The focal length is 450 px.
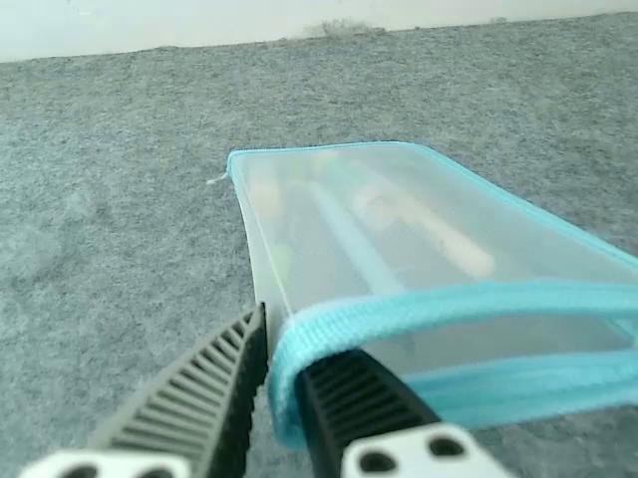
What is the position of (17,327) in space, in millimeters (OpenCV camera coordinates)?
(-152, 44, 229)

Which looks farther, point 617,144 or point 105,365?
point 617,144

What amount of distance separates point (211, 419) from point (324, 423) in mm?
21

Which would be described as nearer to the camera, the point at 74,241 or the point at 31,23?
the point at 74,241

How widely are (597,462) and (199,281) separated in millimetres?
199

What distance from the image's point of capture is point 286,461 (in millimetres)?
183

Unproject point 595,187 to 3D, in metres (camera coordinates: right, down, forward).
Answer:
(0.171, -0.033, 0.278)

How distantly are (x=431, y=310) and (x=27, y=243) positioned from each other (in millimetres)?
254

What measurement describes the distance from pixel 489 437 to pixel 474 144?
19.5cm

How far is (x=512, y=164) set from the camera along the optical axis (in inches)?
11.59

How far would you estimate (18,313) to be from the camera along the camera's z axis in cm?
23.4

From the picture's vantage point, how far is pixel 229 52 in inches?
15.93

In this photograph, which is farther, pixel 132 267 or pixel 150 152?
pixel 150 152

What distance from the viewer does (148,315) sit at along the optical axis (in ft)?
0.757

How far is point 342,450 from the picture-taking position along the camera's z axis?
3.05 inches

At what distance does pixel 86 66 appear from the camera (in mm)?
398

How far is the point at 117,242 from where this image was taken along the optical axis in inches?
10.38
